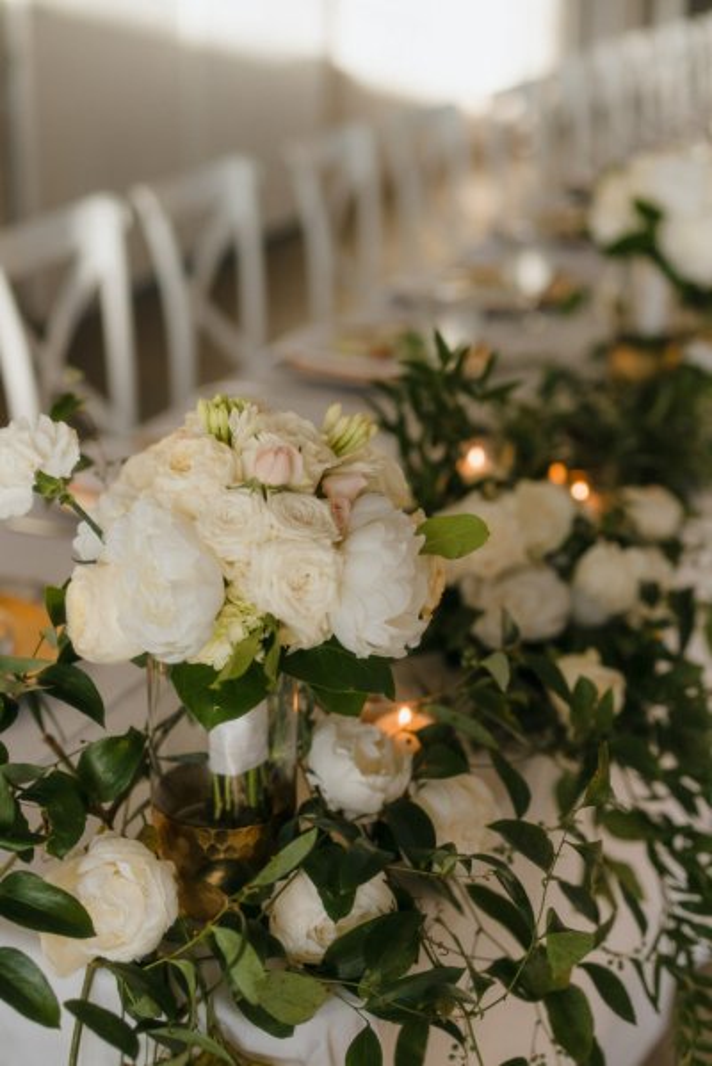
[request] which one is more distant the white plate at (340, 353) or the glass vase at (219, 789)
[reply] Comparing the white plate at (340, 353) with the glass vase at (219, 789), the object at greater depth is the white plate.
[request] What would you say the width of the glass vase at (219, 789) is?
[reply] In reality, the glass vase at (219, 789) is 11 cm wide.
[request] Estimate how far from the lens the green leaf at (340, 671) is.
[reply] The green leaf at (340, 671) appears at a camera distance of 162 cm.
